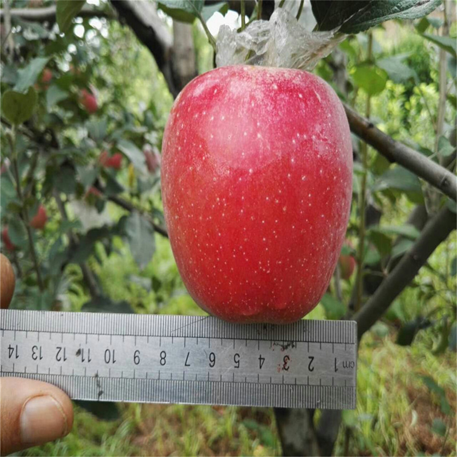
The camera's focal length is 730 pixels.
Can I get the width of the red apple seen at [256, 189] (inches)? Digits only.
3.1
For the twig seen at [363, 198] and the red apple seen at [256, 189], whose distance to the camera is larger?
twig
